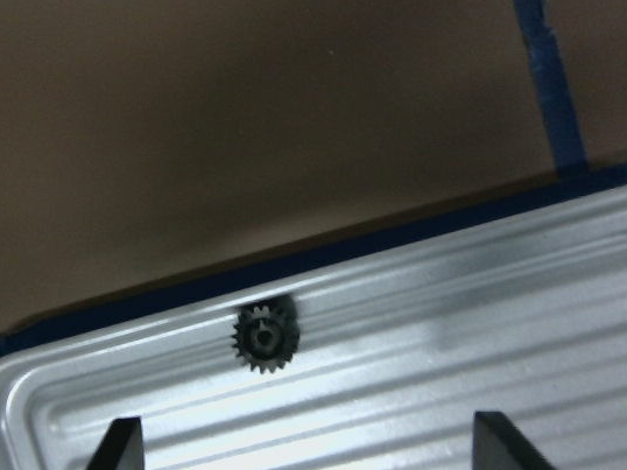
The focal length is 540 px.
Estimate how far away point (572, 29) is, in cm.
17.1
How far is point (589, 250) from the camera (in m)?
0.173
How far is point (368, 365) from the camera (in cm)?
18.3
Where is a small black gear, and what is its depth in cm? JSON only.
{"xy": [268, 334], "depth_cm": 17.5}
